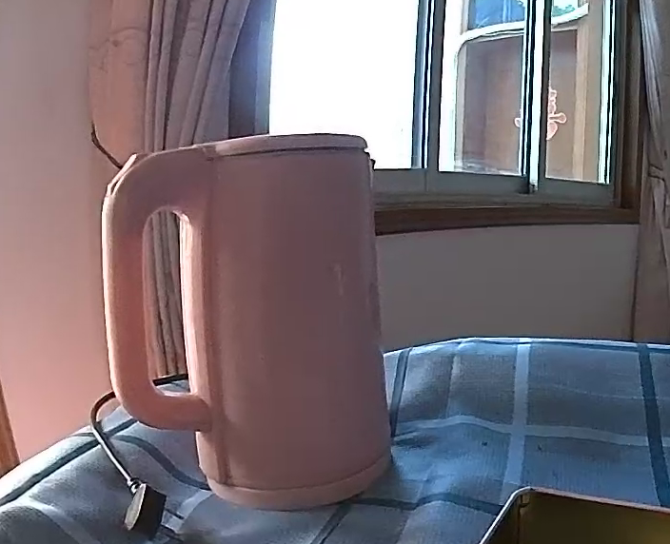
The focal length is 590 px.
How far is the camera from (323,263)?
35.0 cm

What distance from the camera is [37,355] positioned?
92.4 cm

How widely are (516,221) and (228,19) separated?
3.666 ft

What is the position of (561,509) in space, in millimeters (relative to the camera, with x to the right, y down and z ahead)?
(108, 114, 250)

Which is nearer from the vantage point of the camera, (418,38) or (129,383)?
(129,383)

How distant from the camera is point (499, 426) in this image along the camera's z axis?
1.343 ft

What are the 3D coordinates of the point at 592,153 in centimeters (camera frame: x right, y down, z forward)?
(102.6, -53.4, 225.3)

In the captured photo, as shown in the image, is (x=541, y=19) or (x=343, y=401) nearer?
(x=343, y=401)

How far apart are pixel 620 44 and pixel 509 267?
4.092ft

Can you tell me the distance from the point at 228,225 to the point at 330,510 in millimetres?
179

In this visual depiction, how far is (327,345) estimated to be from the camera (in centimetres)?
35.5

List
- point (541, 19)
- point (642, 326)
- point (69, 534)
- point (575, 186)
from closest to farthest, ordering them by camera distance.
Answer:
1. point (69, 534)
2. point (541, 19)
3. point (575, 186)
4. point (642, 326)

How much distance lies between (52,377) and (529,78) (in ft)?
5.449

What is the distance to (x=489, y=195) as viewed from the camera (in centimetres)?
173.1

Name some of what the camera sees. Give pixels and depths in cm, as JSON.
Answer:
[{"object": "kettle", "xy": [277, 323], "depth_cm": 34.2}]

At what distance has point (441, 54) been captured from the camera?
1.538 metres

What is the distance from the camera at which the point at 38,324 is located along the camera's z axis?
3.028ft

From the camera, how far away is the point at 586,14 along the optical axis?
2.122m
